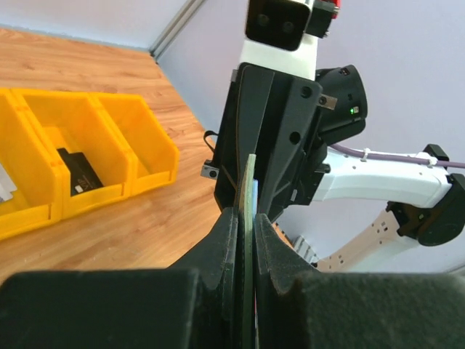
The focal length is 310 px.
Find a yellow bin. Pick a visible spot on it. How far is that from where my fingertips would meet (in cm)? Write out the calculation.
Where the fingertips would meet: at (248, 217), depth ≈ 14.9 cm
Yellow bin: at (70, 123), depth ≈ 52.3 cm
Forward = object depth − fingertip depth = 52.3 − 14.9 = 37.4 cm
Right of the fingertips ≈ -30.1 cm
Down from the fingertips ≈ -11.0 cm
Distance = √(forward² + right² + down²) = √(37.4² + (-30.1)² + (-11.0)²) = 49.3 cm
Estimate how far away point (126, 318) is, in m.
0.030
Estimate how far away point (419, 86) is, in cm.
74.2
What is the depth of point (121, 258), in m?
0.475
